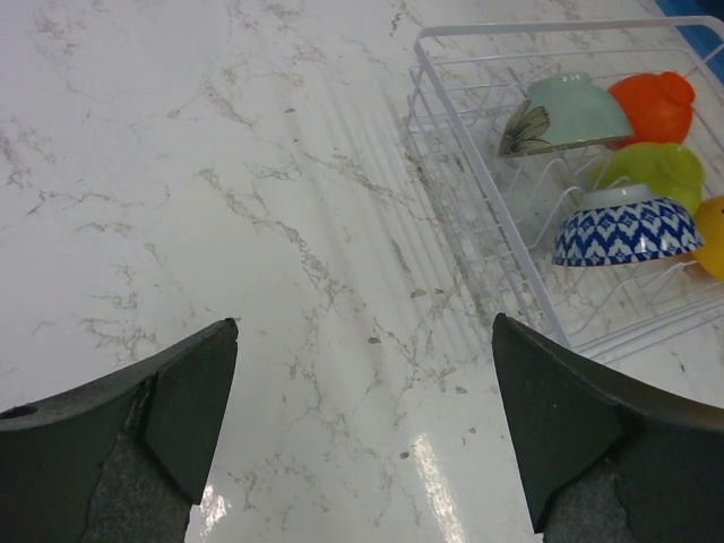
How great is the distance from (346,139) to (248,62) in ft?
0.44

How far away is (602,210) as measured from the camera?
1.161 ft

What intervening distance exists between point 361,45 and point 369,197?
207 mm

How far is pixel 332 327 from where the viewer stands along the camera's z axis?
0.37m

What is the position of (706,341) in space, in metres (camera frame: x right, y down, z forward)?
(0.358, 0.072, 0.464)

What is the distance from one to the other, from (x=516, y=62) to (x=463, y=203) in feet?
0.81

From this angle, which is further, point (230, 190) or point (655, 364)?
point (655, 364)

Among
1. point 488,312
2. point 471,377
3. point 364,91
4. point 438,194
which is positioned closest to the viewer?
point 471,377

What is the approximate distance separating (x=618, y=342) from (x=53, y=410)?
0.47 meters

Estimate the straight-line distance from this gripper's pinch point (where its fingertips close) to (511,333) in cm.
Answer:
4.8

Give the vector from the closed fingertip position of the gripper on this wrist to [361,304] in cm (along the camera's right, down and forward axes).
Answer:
(-0.5, 0.9, 23.8)

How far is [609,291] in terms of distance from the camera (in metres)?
0.46

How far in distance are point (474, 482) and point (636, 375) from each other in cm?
20.3

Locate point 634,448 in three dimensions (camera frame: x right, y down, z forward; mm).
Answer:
(42, 28, 70)

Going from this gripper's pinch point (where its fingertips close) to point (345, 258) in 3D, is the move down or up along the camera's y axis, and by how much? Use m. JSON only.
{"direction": "up", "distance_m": 0.032}

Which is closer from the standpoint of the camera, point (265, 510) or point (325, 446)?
point (265, 510)

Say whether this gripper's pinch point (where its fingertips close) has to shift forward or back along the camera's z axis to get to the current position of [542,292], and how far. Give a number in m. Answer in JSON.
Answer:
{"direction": "forward", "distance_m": 0.148}

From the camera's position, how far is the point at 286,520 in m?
0.31

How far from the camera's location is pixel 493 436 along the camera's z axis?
37.0 centimetres

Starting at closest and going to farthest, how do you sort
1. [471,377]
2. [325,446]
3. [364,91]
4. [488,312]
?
[325,446], [471,377], [488,312], [364,91]

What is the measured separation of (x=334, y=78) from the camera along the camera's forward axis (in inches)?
19.01

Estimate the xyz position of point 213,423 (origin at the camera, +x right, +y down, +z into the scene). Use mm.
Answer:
(-45, 43, 127)

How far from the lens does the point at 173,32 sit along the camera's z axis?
1.494 ft

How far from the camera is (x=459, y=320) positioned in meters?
0.40

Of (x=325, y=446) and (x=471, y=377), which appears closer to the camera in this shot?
(x=325, y=446)

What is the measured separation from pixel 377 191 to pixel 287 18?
9.51 inches

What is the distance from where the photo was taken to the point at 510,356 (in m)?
0.13
